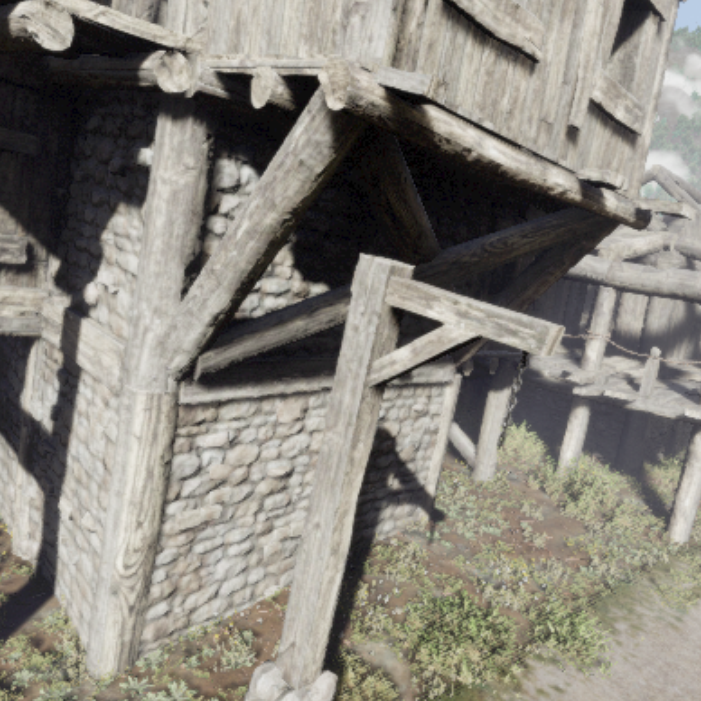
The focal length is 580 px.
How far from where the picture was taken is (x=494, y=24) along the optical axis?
4.40 metres

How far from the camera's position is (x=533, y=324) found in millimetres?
3361

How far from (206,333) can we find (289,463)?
2.53 m

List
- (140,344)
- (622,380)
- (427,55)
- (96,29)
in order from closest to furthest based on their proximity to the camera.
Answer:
(427,55) < (96,29) < (140,344) < (622,380)

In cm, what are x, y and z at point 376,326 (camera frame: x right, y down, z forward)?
(20, -17, 411)

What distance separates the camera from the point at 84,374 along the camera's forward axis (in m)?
6.70

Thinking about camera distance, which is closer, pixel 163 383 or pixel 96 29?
pixel 96 29

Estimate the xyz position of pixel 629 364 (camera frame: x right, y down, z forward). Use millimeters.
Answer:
(6288, 314, 12443)

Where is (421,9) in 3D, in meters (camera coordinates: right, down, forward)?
(0.51, -2.35, 3.99)

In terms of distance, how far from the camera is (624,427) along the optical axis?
1320cm

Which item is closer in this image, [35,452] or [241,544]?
[241,544]

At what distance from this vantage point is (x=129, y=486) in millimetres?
5859

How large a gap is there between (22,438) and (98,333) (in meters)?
2.59

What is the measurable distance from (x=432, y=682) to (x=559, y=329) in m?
4.88

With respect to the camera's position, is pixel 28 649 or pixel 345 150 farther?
pixel 28 649

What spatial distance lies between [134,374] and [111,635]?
2785mm

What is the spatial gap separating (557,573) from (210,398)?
603 centimetres

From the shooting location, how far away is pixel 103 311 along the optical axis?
6383 mm

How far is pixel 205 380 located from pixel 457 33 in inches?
155

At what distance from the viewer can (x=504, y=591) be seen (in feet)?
25.9

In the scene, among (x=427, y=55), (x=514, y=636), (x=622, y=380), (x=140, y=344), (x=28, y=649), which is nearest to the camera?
(x=427, y=55)

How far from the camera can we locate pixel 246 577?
725 centimetres

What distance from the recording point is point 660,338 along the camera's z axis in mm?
12679
